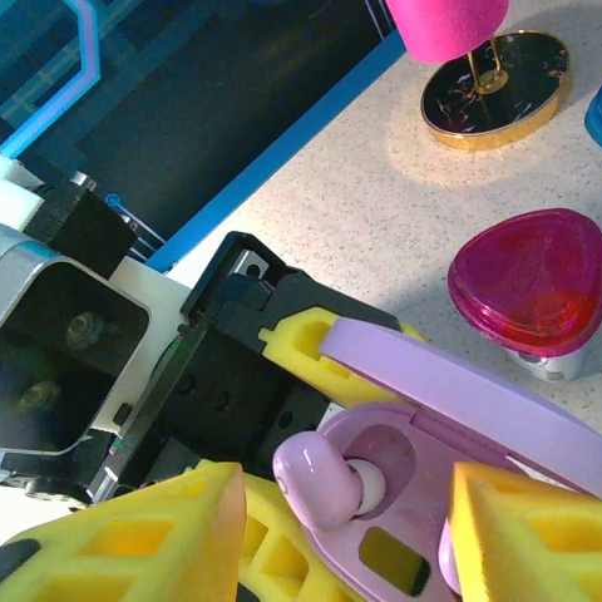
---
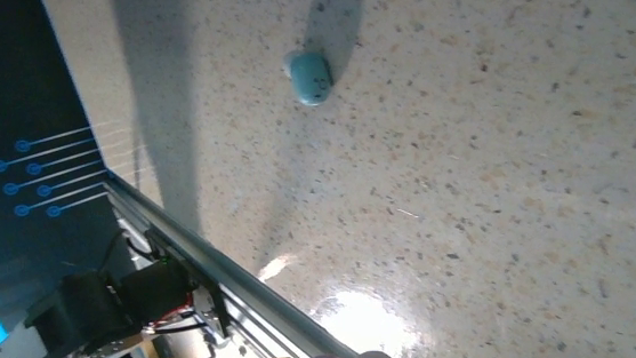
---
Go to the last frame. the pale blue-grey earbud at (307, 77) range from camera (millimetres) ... 183
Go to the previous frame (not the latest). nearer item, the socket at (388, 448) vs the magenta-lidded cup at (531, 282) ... socket
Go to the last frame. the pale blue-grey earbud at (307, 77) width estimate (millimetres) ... 17
